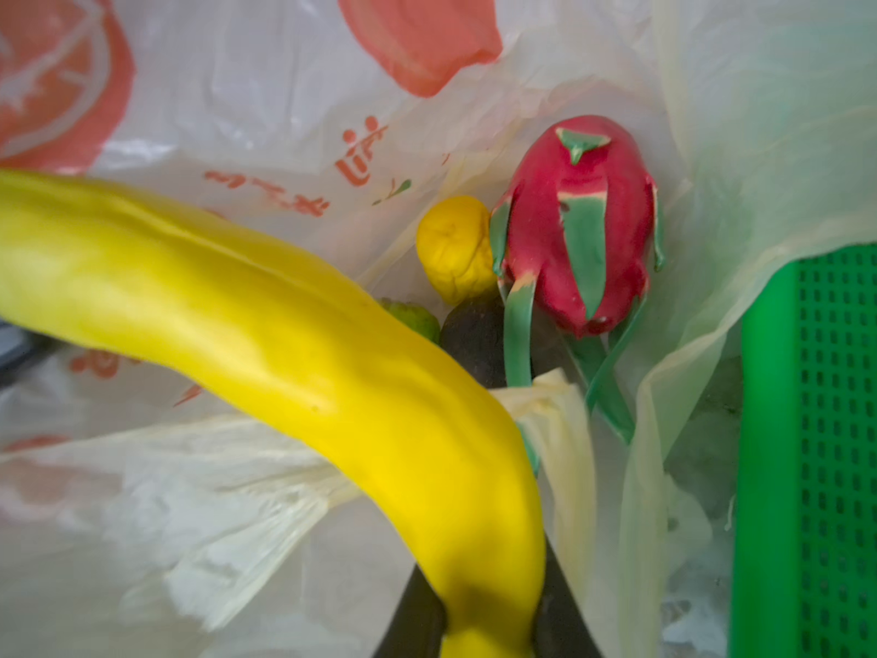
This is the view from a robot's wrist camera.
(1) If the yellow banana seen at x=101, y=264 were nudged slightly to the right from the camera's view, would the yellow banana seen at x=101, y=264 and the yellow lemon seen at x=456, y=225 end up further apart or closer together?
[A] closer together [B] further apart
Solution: [A] closer together
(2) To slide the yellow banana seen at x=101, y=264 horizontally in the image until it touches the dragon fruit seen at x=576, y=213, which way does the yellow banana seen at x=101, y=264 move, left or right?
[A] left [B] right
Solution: [B] right
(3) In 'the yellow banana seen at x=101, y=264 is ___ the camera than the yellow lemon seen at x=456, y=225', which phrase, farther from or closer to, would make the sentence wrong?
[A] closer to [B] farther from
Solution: [B] farther from
